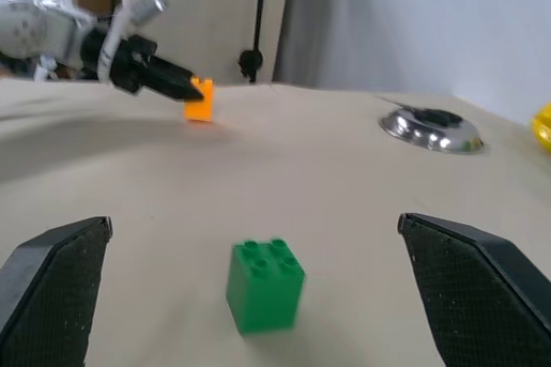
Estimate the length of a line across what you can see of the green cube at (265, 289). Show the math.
Real size: about 5.0 cm
Edge pixels: (263, 241), (267, 332)
Apparent size = sqrt((267 - 263)^2 + (332 - 241)^2) = 91 px
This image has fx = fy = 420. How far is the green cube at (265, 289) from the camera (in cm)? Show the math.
Distance from the camera = focal length * real size / apparent size = 420 * 5.0 / 91 = 23.1 cm
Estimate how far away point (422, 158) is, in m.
0.504
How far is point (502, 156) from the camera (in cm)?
53.6
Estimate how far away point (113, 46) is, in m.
0.448
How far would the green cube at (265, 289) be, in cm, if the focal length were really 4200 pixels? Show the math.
Distance from the camera = focal length * real size / apparent size = 4200 * 5.0 / 91 = 230.8 cm
